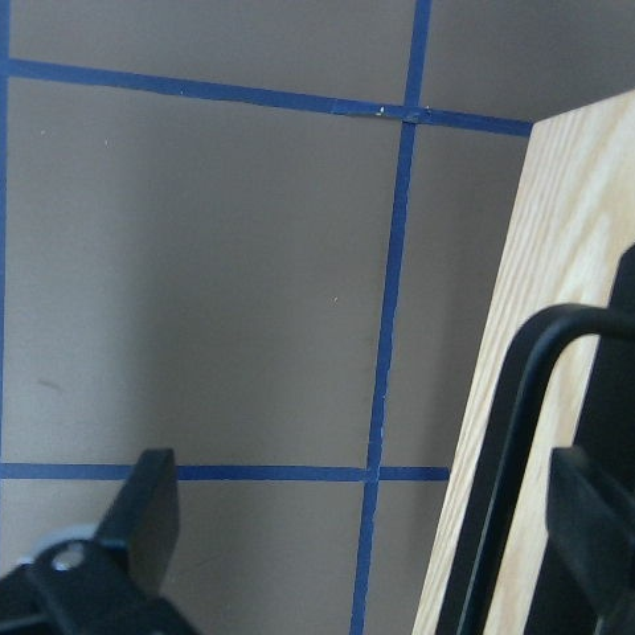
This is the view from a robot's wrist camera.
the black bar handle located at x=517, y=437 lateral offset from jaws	Right: 3.5 cm
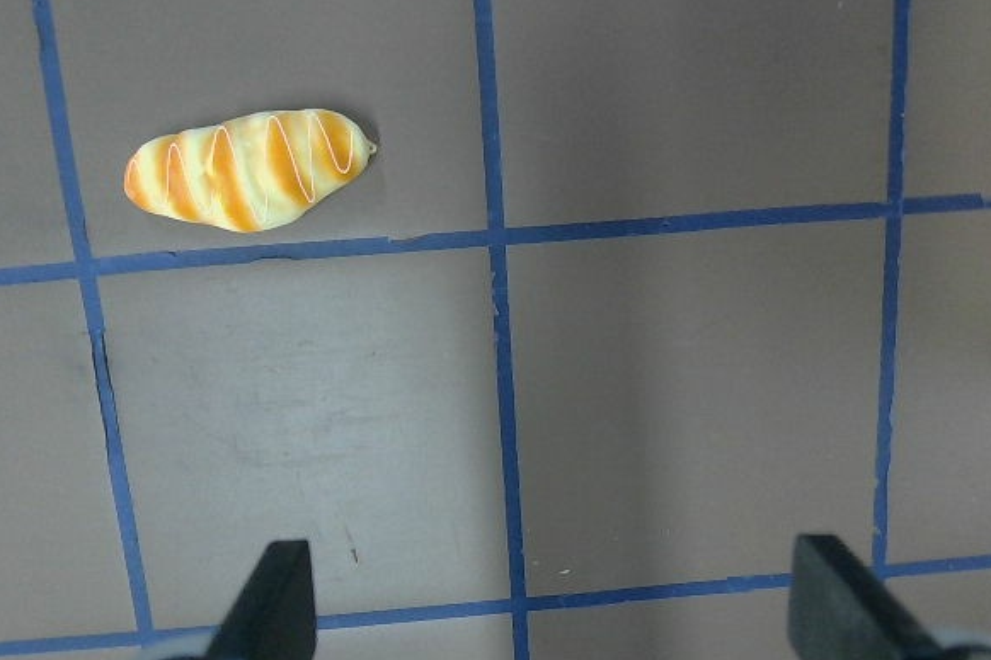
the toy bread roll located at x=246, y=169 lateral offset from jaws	Left: 15.0 cm
